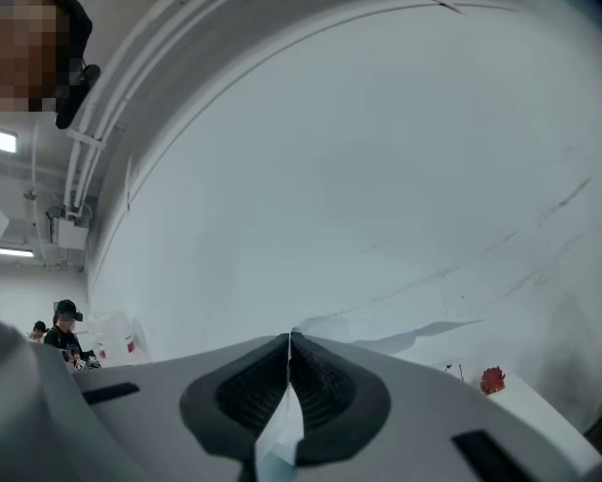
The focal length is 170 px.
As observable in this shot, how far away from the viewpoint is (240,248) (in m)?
0.493

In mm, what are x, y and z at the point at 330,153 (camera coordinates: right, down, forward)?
(79, -230, 421)

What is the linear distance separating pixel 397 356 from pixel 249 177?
62.2cm

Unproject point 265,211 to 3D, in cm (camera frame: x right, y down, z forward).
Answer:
(-9.9, -8.4, 47.5)

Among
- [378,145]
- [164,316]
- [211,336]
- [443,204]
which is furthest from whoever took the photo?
[164,316]

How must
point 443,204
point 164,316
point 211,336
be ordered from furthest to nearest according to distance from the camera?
point 164,316 → point 211,336 → point 443,204

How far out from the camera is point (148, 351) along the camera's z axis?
68.6 cm

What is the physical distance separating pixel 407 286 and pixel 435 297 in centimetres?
6.4

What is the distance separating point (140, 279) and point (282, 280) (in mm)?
972

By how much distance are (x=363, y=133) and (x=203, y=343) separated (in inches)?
33.34

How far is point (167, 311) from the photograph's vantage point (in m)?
0.620

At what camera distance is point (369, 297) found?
346 mm

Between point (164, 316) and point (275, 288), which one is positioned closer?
point (275, 288)

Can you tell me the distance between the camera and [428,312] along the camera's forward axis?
29.4 cm

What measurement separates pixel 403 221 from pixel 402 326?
22.2 centimetres

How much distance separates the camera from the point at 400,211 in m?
0.344

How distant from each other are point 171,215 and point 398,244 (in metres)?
0.891

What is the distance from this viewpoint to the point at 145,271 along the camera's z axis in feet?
2.445

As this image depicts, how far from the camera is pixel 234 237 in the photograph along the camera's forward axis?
1.662ft

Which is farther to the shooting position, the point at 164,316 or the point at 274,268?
the point at 164,316

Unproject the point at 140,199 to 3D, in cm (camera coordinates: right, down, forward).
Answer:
(-108.8, -29.3, 88.4)

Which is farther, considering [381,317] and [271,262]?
[271,262]

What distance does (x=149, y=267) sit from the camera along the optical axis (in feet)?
2.372
